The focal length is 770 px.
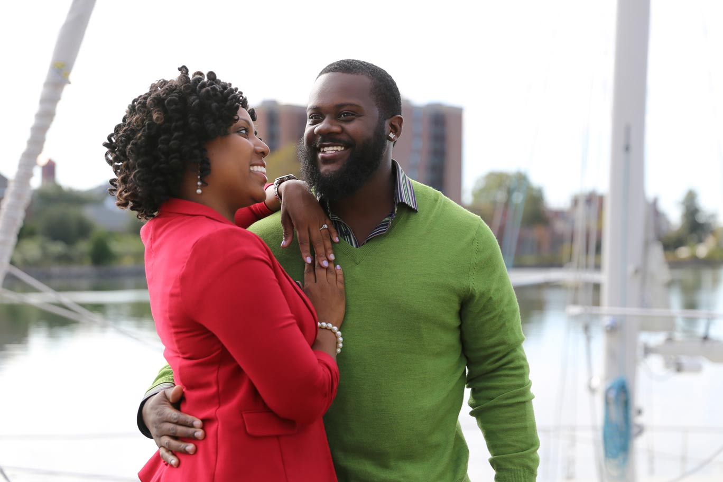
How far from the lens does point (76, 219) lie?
78.0 ft

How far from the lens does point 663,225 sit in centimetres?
1297

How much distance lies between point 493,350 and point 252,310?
54cm

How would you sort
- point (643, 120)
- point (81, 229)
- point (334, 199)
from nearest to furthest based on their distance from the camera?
point (334, 199), point (643, 120), point (81, 229)

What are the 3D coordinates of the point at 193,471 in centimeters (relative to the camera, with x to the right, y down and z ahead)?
(-24, 33, 111)

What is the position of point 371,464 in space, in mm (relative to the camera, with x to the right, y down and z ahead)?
(18, 383, 1327)

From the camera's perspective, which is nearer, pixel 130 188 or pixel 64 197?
pixel 130 188

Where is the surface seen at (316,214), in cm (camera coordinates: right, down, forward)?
(-8, -5, 136)

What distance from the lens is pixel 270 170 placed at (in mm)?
25562

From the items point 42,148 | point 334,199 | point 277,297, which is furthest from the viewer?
point 42,148

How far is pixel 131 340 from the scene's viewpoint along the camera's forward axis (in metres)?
13.4

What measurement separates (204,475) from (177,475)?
63 mm

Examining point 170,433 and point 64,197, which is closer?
point 170,433

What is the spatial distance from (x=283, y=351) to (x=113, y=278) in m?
21.9

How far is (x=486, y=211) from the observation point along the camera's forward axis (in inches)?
1232

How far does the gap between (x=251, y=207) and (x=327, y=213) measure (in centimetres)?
18

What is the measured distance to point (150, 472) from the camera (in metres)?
1.22

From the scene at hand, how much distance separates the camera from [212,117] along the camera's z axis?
1.15 metres

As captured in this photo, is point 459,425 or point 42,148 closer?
point 459,425

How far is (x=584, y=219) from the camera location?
4.96 metres

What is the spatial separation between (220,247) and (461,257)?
486mm

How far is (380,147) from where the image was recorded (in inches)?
55.0

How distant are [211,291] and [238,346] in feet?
0.27
